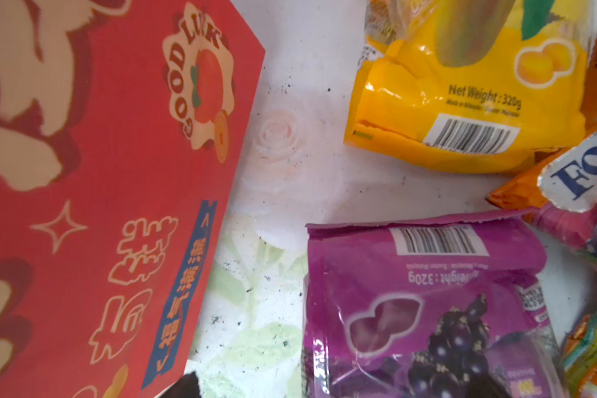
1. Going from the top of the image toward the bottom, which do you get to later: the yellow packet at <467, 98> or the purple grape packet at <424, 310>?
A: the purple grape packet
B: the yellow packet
A
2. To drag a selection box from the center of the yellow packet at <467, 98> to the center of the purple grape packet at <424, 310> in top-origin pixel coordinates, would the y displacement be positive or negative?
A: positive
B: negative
A
